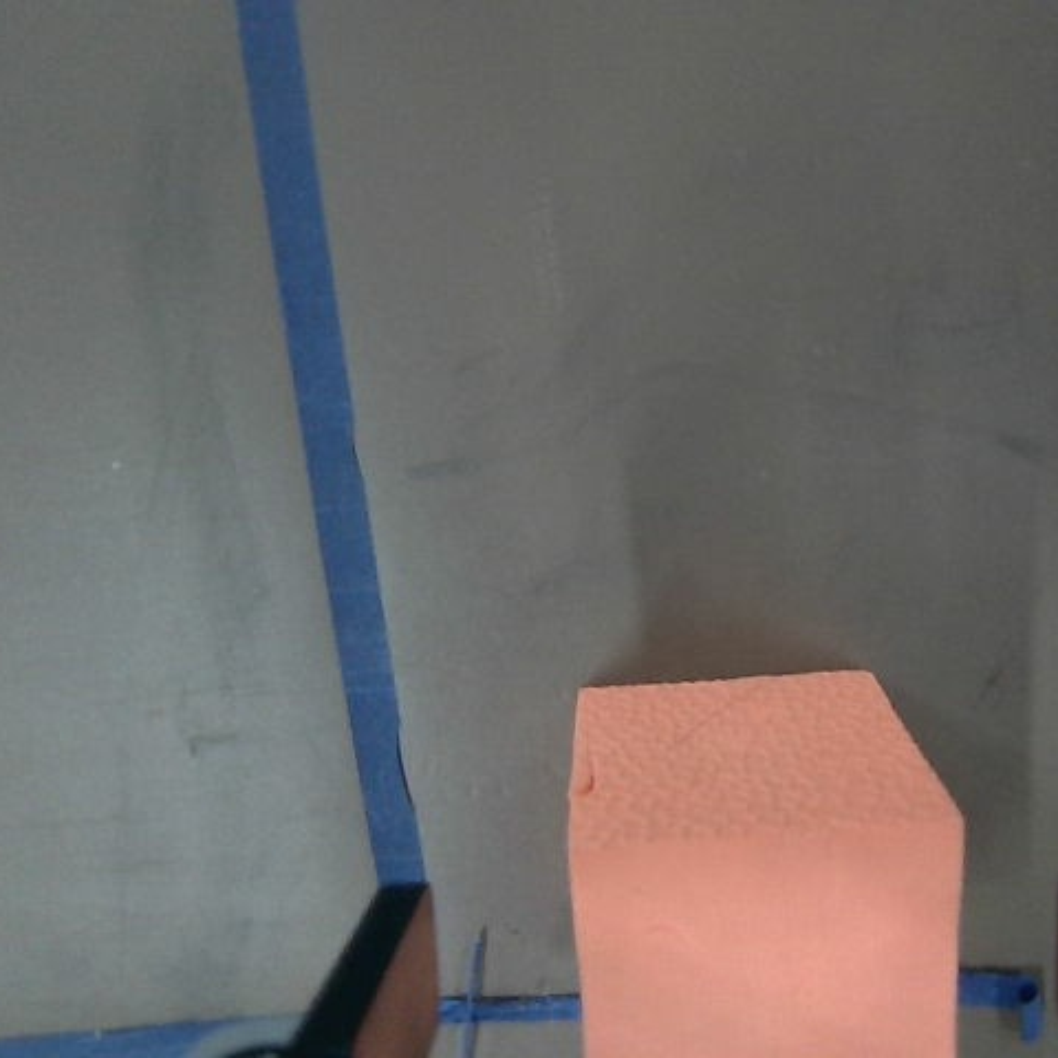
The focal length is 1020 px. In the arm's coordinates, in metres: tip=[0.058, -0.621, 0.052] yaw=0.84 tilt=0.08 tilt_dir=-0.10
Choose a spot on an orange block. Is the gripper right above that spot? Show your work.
Orange block: at (757, 871)
Where the gripper would land: (739, 900)
Error right in the picture ≈ 0.001 m
Error up in the picture ≈ 0.009 m
Picture right, in the arm's axes = (cos(yaw), sin(yaw)) = (cos(0.84), sin(0.84)) = (0.667, 0.745)
Picture up, in the arm's axes = (-sin(yaw), cos(yaw)) = (-0.745, 0.667)
Move = error right × picture right + error up × picture up = 0.001 × (0.667, 0.745) + 0.009 × (-0.745, 0.667) = (-0.006, 0.007) m
New position = tip + move = (0.058, -0.621) + (-0.006, 0.007) = (0.052, -0.614) m
Distance to move = √((-0.006)² + 0.007²) = 0.009 m
Lined up (within 0.02 m)? 0.009 < 0.02, so yes
